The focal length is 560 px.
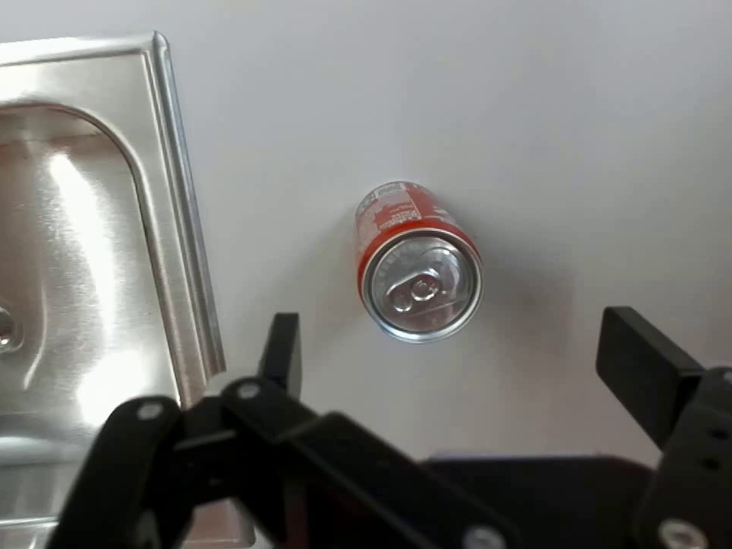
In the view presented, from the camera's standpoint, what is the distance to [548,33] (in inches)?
12.24

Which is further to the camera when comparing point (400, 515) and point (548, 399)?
point (548, 399)

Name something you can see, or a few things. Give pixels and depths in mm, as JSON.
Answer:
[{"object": "can", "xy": [425, 287], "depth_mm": 247}]

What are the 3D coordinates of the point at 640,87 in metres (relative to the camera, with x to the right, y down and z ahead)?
(0.154, -0.105, 0.321)

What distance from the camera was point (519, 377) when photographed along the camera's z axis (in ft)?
1.264

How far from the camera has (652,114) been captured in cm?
32.6

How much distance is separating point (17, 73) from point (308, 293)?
209 mm

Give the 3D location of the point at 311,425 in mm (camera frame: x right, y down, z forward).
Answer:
(-10, 26, 97)

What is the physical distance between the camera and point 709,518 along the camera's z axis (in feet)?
0.244

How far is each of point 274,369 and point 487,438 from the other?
0.312 metres

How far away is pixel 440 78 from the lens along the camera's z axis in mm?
317

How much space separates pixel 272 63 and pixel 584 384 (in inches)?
11.39

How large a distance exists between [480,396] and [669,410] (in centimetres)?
26.6

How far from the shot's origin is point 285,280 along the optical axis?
35.7cm

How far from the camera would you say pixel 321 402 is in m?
0.391

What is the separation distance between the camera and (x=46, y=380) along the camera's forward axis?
0.380 meters

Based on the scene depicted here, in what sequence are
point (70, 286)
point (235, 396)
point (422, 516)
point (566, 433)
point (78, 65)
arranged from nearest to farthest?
point (422, 516) < point (235, 396) < point (78, 65) < point (70, 286) < point (566, 433)
